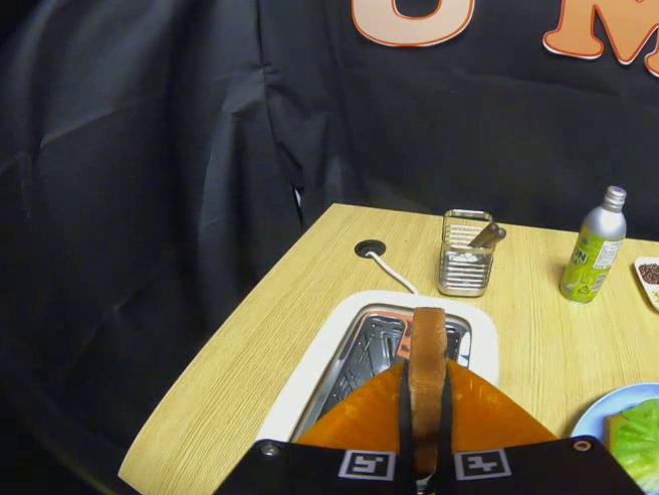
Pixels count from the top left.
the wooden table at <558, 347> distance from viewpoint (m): 0.324
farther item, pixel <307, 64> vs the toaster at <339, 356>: pixel <307, 64>
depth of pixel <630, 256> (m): 0.431
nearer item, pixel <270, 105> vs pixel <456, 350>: pixel <456, 350>
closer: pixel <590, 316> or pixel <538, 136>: pixel <590, 316>
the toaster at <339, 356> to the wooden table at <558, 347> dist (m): 0.308
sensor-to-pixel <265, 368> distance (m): 0.374
